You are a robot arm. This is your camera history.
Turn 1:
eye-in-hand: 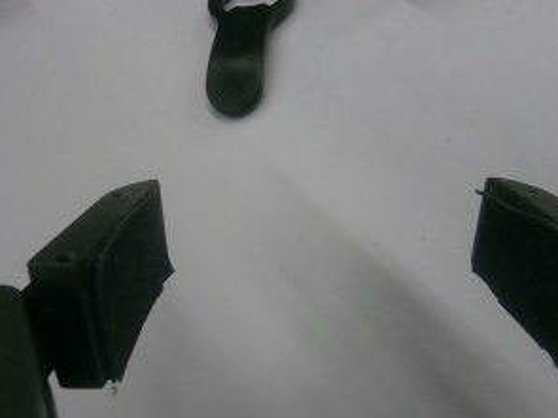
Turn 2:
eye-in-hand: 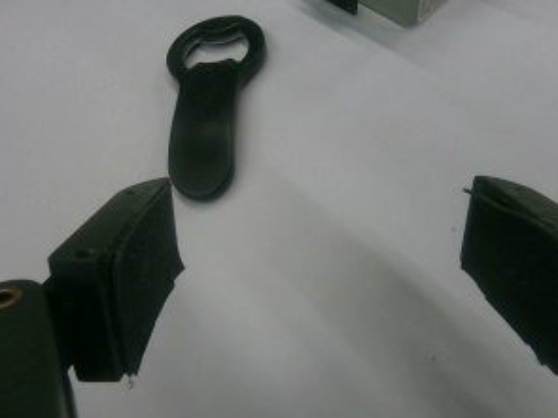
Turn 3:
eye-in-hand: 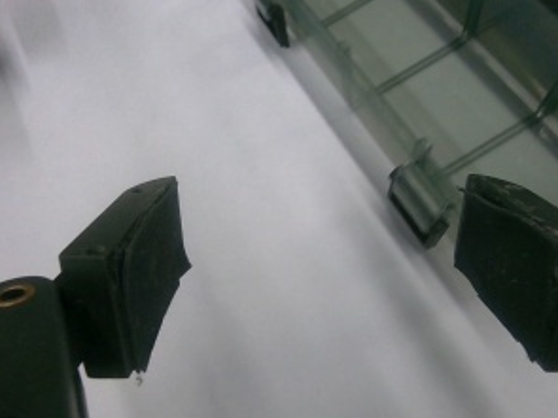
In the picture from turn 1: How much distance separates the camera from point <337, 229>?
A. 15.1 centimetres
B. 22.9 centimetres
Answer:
A
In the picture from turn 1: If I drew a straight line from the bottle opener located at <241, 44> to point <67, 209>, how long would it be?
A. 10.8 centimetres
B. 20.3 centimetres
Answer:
A
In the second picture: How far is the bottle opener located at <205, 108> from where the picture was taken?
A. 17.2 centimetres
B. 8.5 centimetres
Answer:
A
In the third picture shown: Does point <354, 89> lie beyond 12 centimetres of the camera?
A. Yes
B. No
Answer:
A
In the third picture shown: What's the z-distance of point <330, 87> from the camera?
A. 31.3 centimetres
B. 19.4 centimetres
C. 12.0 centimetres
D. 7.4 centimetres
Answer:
B
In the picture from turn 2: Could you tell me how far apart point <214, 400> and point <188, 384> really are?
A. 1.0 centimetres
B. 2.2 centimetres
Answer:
A
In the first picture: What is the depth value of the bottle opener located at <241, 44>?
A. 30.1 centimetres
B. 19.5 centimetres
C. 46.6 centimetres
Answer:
B
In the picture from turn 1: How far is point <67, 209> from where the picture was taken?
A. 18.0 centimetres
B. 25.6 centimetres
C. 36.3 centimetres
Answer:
A
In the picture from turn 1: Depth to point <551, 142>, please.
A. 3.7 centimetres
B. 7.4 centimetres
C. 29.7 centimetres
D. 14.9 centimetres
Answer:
D
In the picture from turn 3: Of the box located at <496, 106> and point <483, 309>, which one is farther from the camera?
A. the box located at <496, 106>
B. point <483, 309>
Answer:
A
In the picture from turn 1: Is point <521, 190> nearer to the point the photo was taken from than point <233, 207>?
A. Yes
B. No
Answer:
A
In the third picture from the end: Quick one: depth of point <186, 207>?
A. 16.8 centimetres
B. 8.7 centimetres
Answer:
A
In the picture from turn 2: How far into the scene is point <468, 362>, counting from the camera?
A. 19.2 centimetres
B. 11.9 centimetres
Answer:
B
